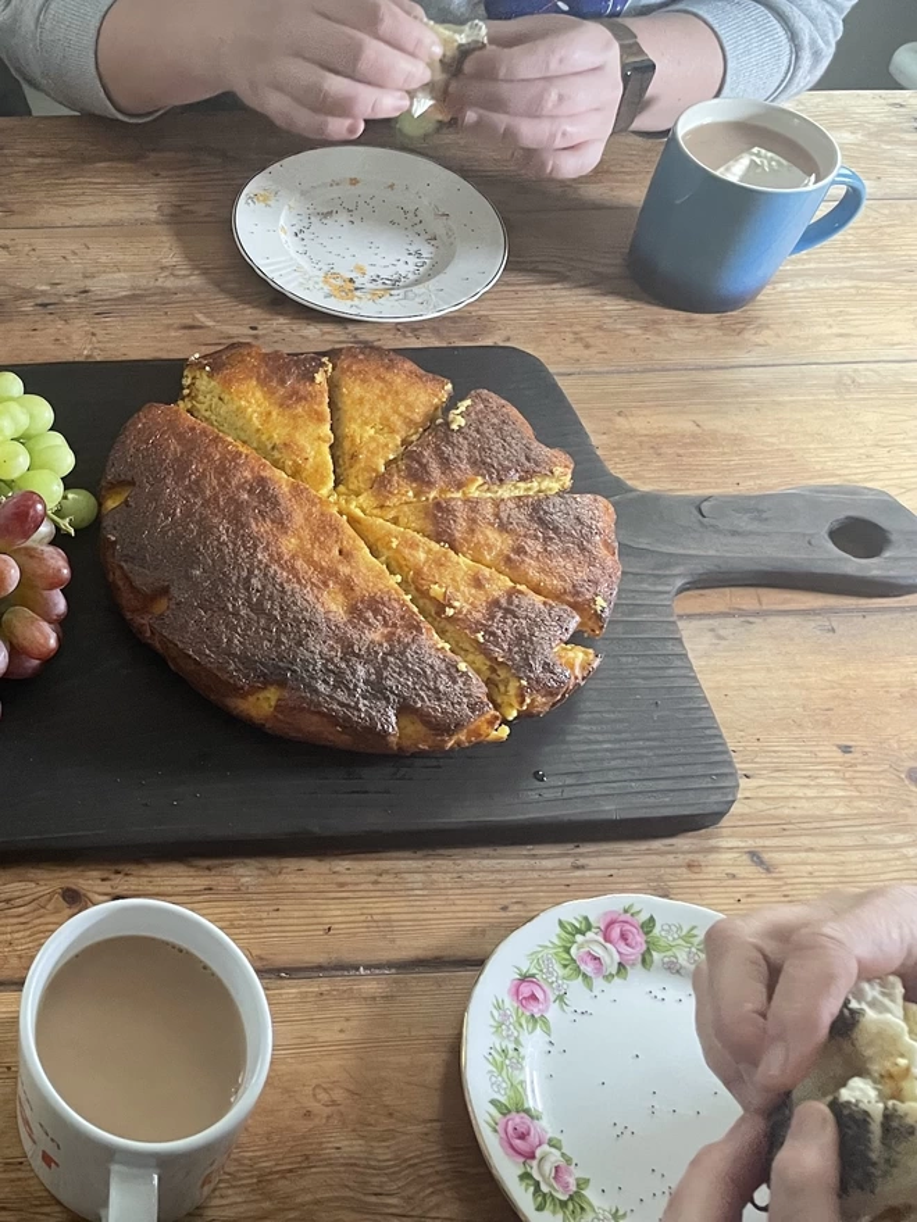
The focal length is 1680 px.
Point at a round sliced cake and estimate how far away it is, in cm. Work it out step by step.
Location: (356, 549)
Endpoints: (106, 474), (602, 628)
Span in pixels = sqrt((602 - 106)**2 + (628 - 474)**2) = 519 px
Real span ~ 22.3 cm
Depth = focal length * real span / span in pixels = 1680 * 22.3 / 519 = 72.2 cm
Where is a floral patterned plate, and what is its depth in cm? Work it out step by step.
Location: (370, 233)
Endpoints: (234, 214), (506, 253)
Span in pixels = sqrt((506 - 234)**2 + (253 - 214)**2) = 275 px
Real span ~ 14.7 cm
Depth = focal length * real span / span in pixels = 1680 * 14.7 / 275 = 89.8 cm
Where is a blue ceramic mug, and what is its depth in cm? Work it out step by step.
Location: (731, 217)
Endpoints: (637, 281), (834, 145)
Span in pixels = sqrt((834 - 637)**2 + (281 - 145)**2) = 239 px
Real span ~ 12.5 cm
Depth = focal length * real span / span in pixels = 1680 * 12.5 / 239 = 87.9 cm
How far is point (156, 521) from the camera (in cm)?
71.5
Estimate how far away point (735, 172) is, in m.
0.856
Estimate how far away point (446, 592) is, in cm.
71.7
